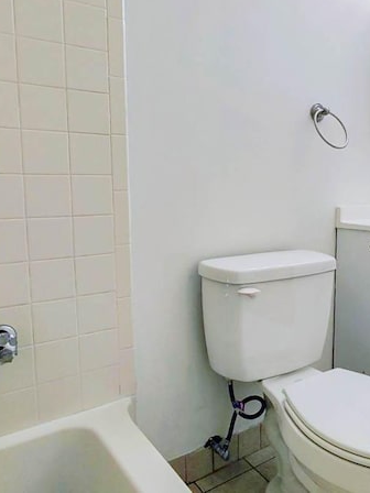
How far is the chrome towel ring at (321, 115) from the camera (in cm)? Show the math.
Edges: (311, 106), (346, 147)
True size ≈ 20.4 cm
Size in the image = sqrt((346 - 311)^2 + (147 - 106)^2) = 54 px
Focal length ≈ 420 px
Depth = focal length * true size / size in the image = 420 * 20.4 / 54 = 158.7 cm
